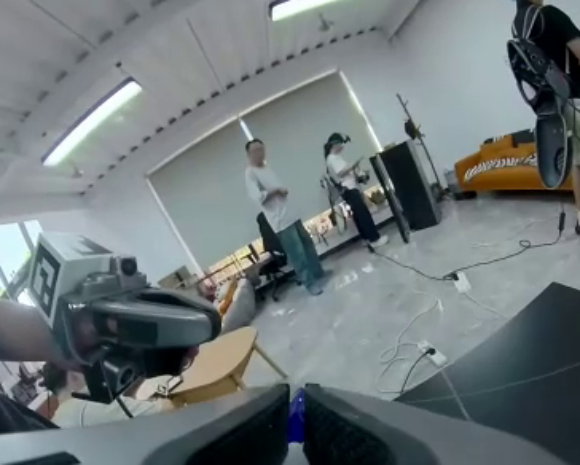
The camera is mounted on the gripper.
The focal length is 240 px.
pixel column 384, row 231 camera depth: 11.0 feet
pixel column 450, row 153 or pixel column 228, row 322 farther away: pixel column 450, row 153
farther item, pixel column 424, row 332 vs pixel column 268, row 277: pixel column 268, row 277
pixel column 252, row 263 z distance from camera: 11.9 feet
